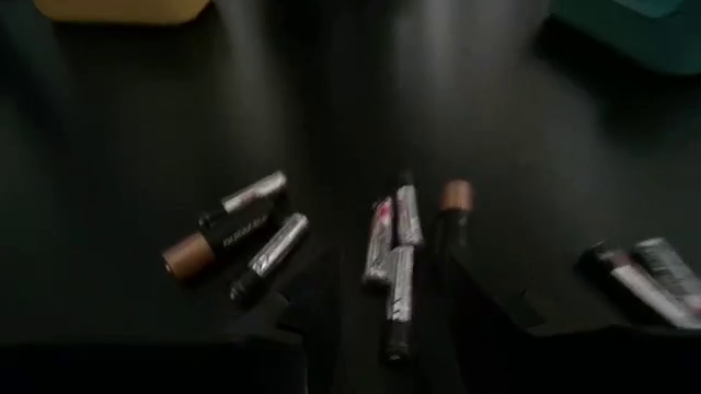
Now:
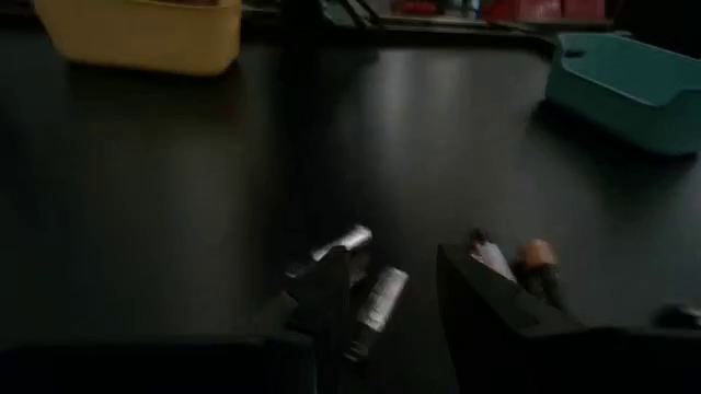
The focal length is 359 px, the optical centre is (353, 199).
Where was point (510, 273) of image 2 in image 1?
[423, 216]
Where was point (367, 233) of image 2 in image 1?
[281, 179]
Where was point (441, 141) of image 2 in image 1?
[405, 77]
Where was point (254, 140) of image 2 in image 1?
[208, 89]
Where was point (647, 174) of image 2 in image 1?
[644, 101]
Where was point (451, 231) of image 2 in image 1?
[379, 174]
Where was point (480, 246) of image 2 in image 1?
[400, 192]
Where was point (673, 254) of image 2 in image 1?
[629, 193]
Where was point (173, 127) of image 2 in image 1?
[136, 81]
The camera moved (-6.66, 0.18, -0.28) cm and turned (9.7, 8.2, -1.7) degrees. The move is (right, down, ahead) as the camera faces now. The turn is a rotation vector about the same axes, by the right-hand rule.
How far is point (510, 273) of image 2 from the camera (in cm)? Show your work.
Same point in image 1: (423, 216)
Lens distortion: small
With the camera's turn undone = (423, 216) rotated by (-9.7, -8.2, 1.7) degrees = (370, 279)
Disparity in x = 370 − 510 = -140 px
Pixels from centre = 370 − 353 = 17 px
Depth = (focal length × move right − pixels from centre × move ahead) / disparity = (359 × (-6.66) − 17 × (-0.28)) / (-140) = (-2390.94 − (-4.76)) / (-140) = -2386.18 / (-140) = 17.0 cm
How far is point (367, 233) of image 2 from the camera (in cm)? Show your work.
Same point in image 1: (281, 179)
Lens distortion: small
With the camera's turn undone = (281, 179) rotated by (-9.7, -8.2, 1.7) degrees = (225, 237)
Disparity in x = 225 − 367 = -142 px
Pixels from centre = 225 − 353 = -128 px
Depth = (focal length × move right − pixels from centre × move ahead) / disparity = (359 × (-6.66) − (-128) × (-0.28)) / (-142) = (-2390.94 − 35.84) / (-142) = -2426.78 / (-142) = 17.1 cm
